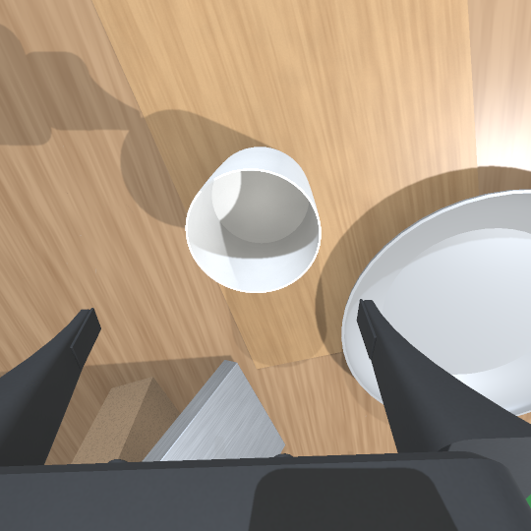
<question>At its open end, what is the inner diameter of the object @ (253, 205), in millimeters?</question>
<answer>79 mm</answer>
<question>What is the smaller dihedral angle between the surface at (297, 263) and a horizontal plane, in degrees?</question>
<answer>88 deg</answer>
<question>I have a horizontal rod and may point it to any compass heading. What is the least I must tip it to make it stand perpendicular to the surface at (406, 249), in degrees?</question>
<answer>65 deg</answer>
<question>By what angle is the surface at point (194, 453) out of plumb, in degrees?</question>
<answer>31 deg</answer>
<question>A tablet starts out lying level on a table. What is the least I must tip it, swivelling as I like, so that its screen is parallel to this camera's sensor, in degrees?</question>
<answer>29 deg</answer>
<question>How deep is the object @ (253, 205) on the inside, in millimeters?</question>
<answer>67 mm</answer>
